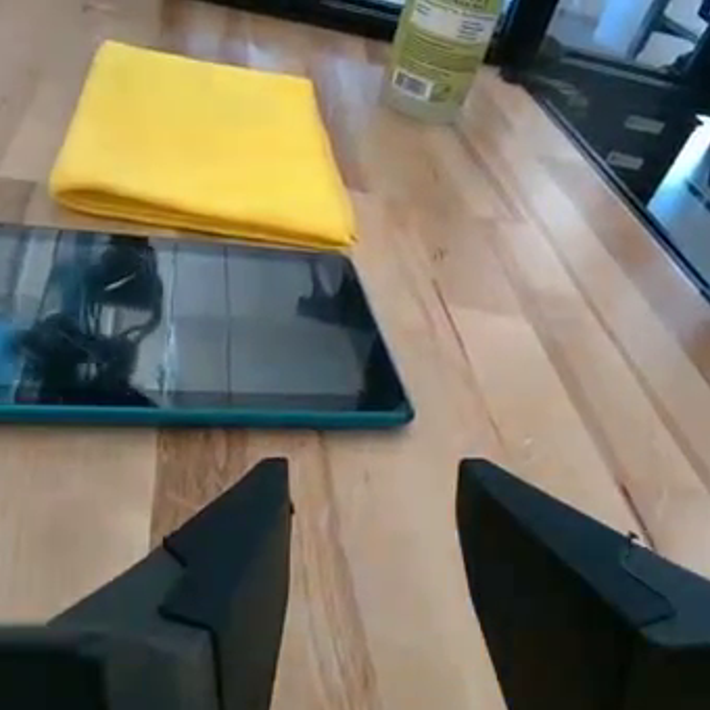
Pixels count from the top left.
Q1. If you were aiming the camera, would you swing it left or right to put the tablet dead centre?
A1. Left

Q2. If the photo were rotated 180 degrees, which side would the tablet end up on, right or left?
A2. Right

